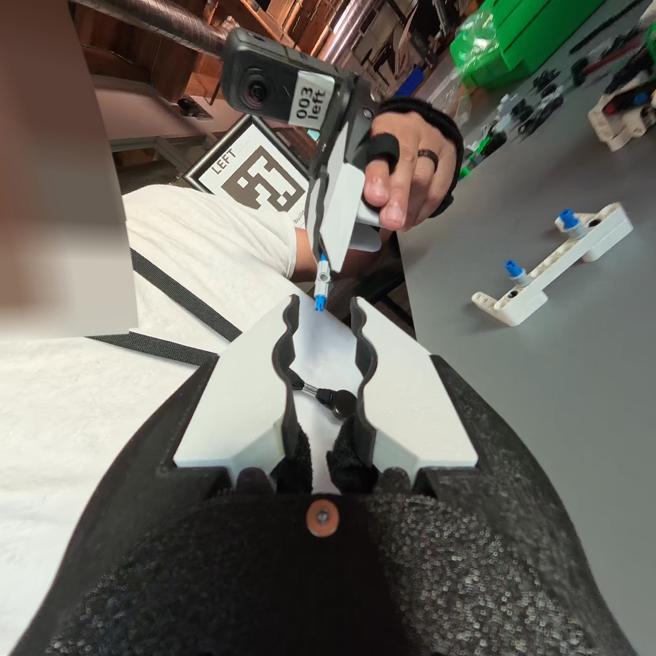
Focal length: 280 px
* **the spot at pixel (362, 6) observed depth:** 4.523 m.
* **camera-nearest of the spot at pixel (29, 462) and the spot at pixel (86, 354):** The spot at pixel (29, 462).
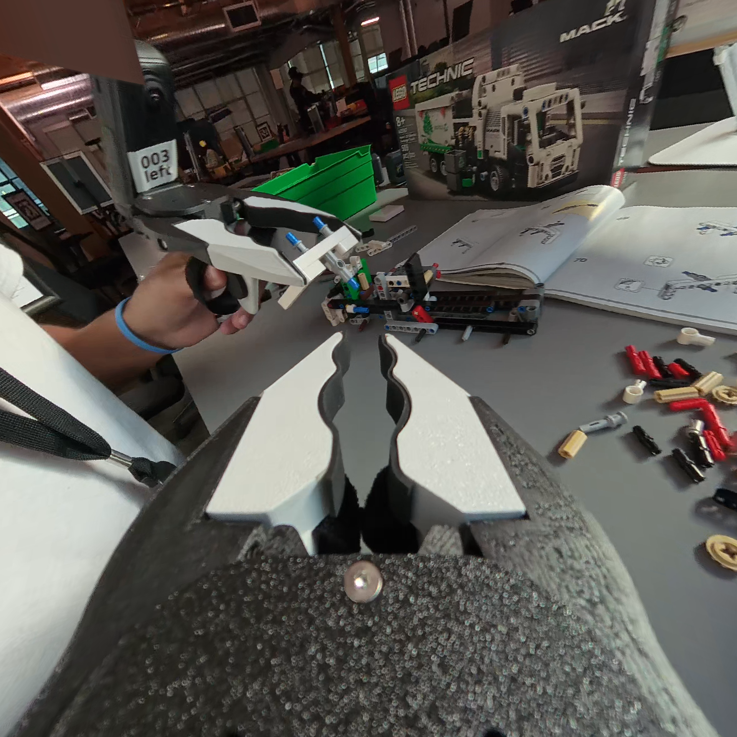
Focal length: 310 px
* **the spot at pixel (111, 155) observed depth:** 0.214 m.
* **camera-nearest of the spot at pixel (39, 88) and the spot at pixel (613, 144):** The spot at pixel (613, 144).
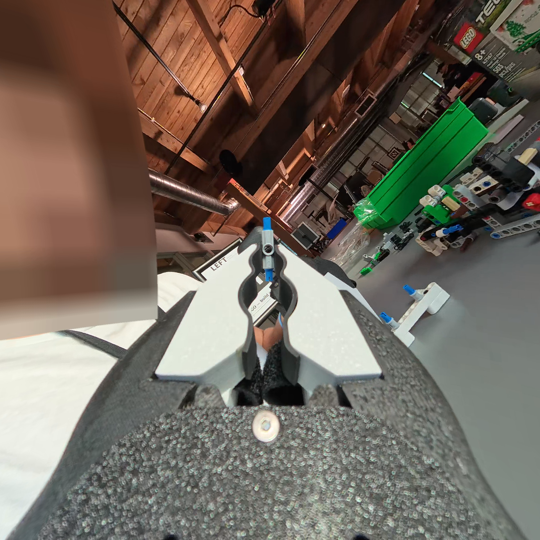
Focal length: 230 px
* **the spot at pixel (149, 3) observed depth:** 2.053 m.
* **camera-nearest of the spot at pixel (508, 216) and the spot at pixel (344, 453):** The spot at pixel (344, 453).
